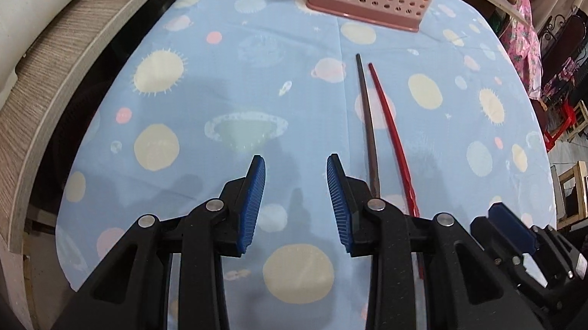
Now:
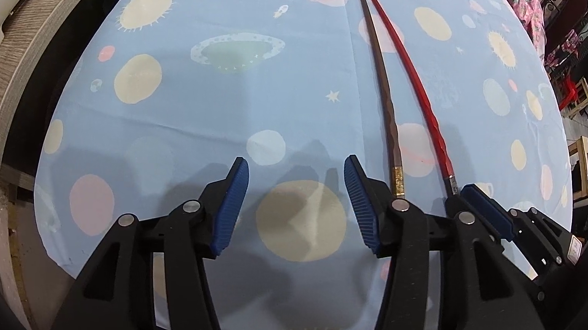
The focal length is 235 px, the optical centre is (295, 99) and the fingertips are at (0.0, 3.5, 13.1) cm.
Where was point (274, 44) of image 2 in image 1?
[278, 124]
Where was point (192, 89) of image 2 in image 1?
[207, 164]
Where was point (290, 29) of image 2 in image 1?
[293, 108]
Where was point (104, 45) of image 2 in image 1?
[121, 106]
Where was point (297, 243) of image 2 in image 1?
[293, 289]
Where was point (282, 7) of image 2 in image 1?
[286, 84]
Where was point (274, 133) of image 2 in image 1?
[278, 207]
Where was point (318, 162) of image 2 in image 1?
[314, 230]
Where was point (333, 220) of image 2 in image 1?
[323, 273]
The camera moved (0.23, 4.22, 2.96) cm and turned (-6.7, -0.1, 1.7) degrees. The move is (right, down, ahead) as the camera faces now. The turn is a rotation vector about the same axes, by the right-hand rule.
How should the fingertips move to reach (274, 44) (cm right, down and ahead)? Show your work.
Match in image 1: (278, 124)
Lens distortion: small
Without the rotation = (278, 124) rotated by (6.7, 0.1, -1.7) degrees = (279, 97)
Shift in y = 97 - 44 = 53 px
Pixels from centre = 97 - 99 = -2 px
Depth = (focal length × move down - pixels from centre × move ahead) / shift = (235 × 4.22 - (-2) × 2.96) / 53 = (991.7 - (-5.92)) / 53 = 997.62 / 53 = 18.8 cm
Right of the camera = (x - centre x) × depth / focal length = (274 - 295) × 18.8 / 235 = -1.7 cm
Down from the camera = (y - centre y) × depth / focal length = (44 - 99) × 18.8 / 235 = -4.4 cm
Offset = (right, down, depth) - fingertips = (-1.7, -4.4, 18.8) - (0.0, 3.5, 13.1) = (-1.7, -7.9, 5.7) cm
Between the fingers? no
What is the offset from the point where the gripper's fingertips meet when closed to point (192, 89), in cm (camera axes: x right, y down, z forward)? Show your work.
Match in image 1: (207, 164)
Lens distortion: too large to triangulate
Depth ≈ 15.9 cm
Right of the camera ≈ -7.5 cm
Down from the camera ≈ -0.7 cm
Offset = (right, down, depth) - fingertips = (-7.5, -0.7, 15.9) - (0.0, 3.5, 13.1) = (-7.5, -4.2, 2.8) cm
Between the fingers? no
